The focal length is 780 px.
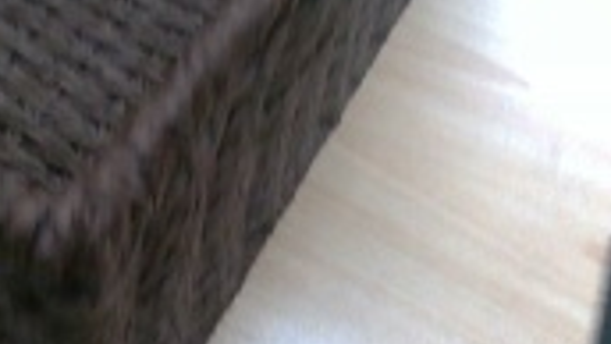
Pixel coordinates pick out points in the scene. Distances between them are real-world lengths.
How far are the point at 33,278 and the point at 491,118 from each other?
0.20 meters

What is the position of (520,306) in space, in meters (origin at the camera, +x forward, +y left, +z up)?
(0.235, -0.061, -0.040)

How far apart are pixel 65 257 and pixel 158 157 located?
0.062 feet

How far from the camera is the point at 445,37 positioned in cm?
29.2

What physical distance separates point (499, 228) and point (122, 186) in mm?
172

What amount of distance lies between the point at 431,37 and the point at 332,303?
0.11 m

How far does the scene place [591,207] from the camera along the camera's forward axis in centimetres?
25.9

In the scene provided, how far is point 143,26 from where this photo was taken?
270mm

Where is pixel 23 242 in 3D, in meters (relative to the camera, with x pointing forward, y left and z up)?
(0.095, 0.036, -0.009)

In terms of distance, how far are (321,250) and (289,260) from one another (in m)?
0.01

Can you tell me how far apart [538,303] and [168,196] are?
0.15m

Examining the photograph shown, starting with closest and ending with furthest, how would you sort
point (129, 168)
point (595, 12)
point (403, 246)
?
point (129, 168)
point (403, 246)
point (595, 12)

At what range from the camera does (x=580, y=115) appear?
0.28m

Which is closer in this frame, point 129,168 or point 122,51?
point 129,168

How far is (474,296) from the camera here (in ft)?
0.77

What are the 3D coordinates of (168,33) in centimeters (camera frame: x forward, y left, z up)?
(27.0, 4.8, 4.8)

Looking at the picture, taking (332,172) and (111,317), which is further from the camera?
(332,172)

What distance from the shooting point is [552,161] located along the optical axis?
10.51 inches

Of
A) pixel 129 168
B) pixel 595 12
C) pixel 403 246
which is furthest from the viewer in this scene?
pixel 595 12

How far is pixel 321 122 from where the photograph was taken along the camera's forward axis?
8.73 inches

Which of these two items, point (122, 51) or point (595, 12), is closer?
point (122, 51)

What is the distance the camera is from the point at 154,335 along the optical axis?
14.8 centimetres

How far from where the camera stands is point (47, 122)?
242mm
